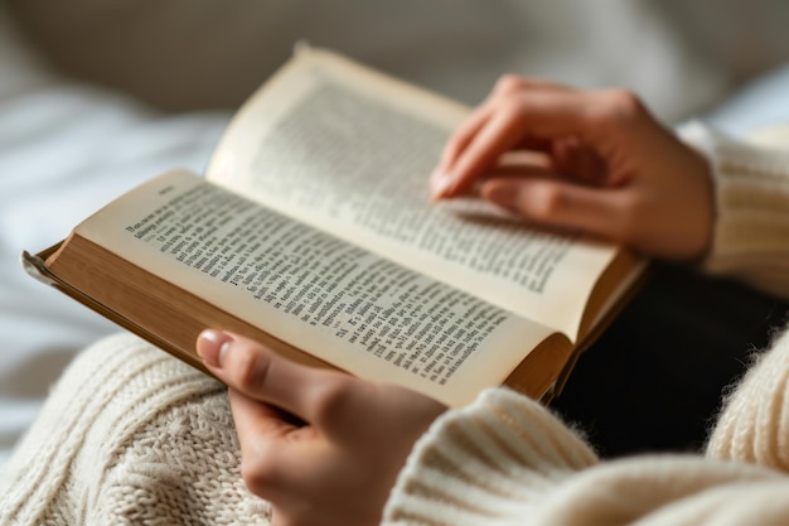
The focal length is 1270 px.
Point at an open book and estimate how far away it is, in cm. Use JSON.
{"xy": [345, 250], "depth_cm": 49.0}
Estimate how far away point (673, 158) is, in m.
0.56
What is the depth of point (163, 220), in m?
0.47
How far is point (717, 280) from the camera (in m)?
0.58
